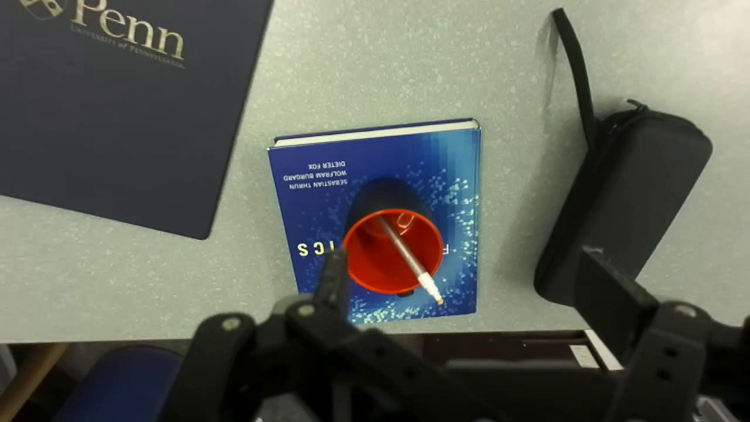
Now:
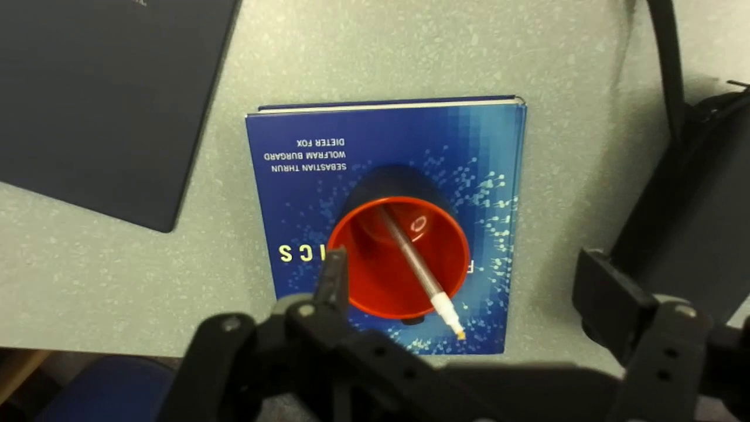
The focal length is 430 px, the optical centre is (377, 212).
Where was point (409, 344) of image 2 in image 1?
[403, 312]
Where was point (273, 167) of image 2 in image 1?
[290, 186]
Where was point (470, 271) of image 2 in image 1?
[446, 252]
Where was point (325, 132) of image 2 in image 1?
[330, 156]
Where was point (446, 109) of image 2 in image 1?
[421, 135]
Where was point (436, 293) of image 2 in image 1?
[421, 273]
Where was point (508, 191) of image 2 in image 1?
[471, 191]
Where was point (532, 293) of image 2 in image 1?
[496, 265]
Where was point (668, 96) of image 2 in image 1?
[582, 115]
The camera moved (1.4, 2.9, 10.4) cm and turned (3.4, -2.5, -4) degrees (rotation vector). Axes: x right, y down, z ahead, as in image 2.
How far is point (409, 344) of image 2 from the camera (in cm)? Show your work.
Same point in image 1: (403, 312)
Lens distortion: small
Corrected for the turn = (403, 312) rotated by (-3.4, 2.5, 4) degrees = (414, 342)
Shift in x = 414 − 409 = 5 px, too small to triangulate
Depth by eye ≈ 40.3 cm
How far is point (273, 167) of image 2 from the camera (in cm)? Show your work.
Same point in image 1: (290, 186)
Lens distortion: small
Corrected for the turn = (290, 186) rotated by (-3.4, 2.5, 4) degrees = (311, 206)
Shift in y = 206 − 167 = 39 px
Pixels from centre = 206 − 212 = -6 px
Depth = (focal length × move down − pixels from centre × move ahead) / shift = (430 × 2.9 − (-6) × 10.4) / 39 = (1247 − (-62.4)) / 39 = 1309.4 / 39 = 33.6 cm
